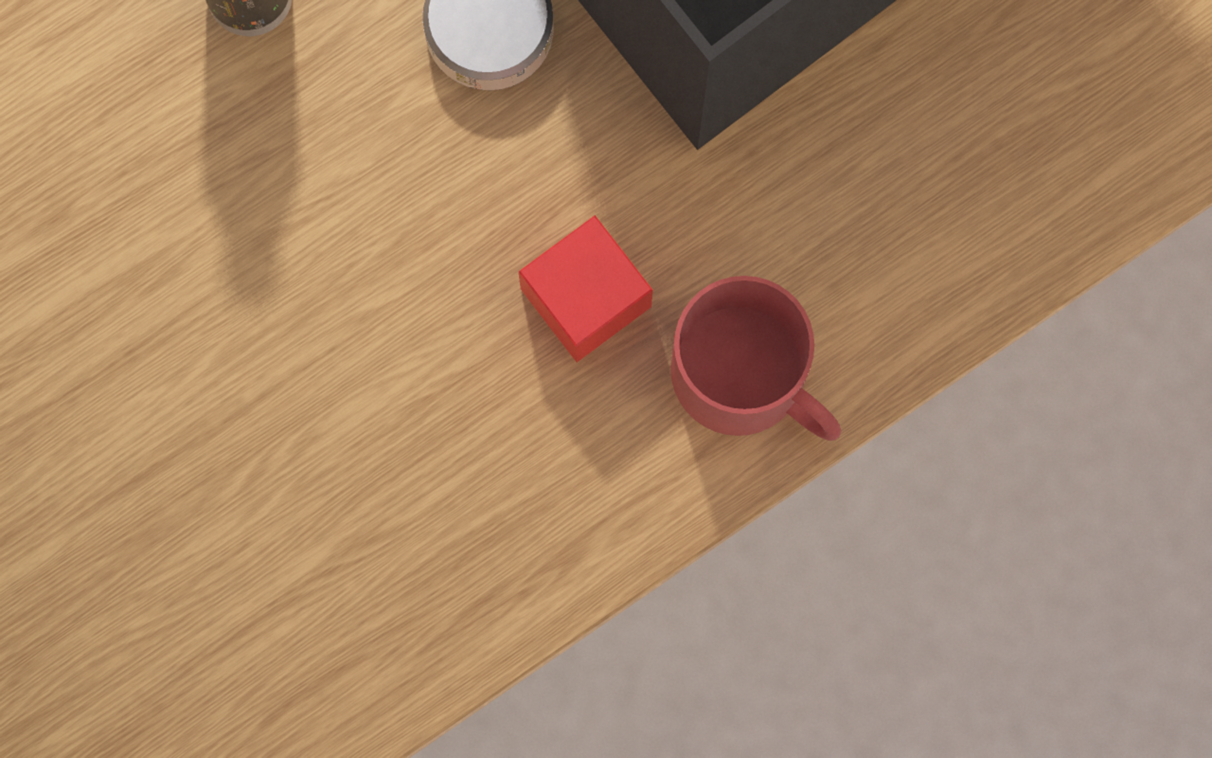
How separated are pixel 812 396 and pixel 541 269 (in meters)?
0.190

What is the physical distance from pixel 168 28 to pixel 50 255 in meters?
0.169

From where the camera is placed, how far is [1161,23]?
6.645 ft

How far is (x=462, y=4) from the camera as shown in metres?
1.990

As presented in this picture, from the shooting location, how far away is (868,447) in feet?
9.605

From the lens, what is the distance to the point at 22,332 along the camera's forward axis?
1.989 metres

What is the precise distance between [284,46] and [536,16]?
0.561ft

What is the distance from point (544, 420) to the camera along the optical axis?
6.499 feet

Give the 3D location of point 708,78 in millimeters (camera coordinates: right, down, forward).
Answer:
(62, -180, 1833)

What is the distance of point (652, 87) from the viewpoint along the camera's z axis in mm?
2000

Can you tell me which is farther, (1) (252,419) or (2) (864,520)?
(2) (864,520)

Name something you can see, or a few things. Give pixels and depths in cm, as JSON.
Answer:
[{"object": "mug", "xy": [747, 359], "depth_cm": 198.4}]

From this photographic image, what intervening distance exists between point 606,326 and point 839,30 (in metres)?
0.249

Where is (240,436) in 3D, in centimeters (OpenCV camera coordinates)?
(-23.6, 3.7, 197.9)

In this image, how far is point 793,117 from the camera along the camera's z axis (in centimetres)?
201.4

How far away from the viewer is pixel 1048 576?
9.540 ft

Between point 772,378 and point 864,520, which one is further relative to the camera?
point 864,520
